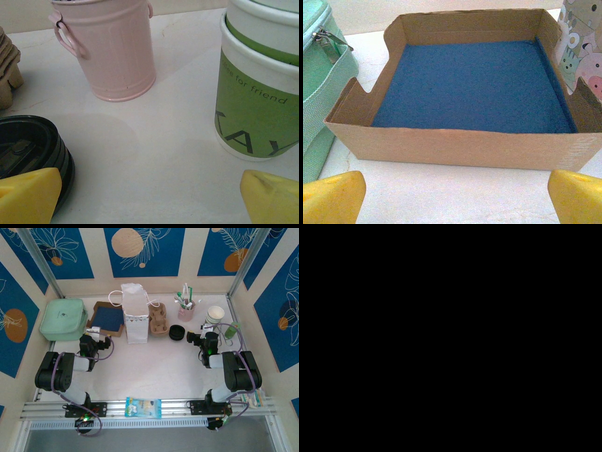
The lateral shift required before the jaws line up with the cardboard tray at column 456, row 147 is 0.1 centimetres right.
To be level with the cardboard tray at column 456, row 147, the gripper must still advance 4.1 centimetres.
